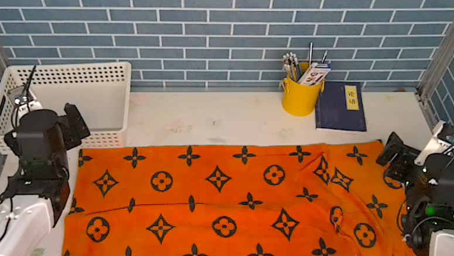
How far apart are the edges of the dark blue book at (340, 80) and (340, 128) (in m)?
0.17
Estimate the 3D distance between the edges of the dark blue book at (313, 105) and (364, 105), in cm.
14.2
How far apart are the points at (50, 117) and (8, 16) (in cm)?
55.0
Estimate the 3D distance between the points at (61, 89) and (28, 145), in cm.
61.4
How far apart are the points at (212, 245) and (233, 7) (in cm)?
56.6
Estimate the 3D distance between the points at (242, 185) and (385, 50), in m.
0.55
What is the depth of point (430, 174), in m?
0.68
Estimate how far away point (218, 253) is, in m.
0.92
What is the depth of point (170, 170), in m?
1.05
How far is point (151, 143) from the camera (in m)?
1.11
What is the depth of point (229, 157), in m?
1.08
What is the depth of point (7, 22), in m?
1.10
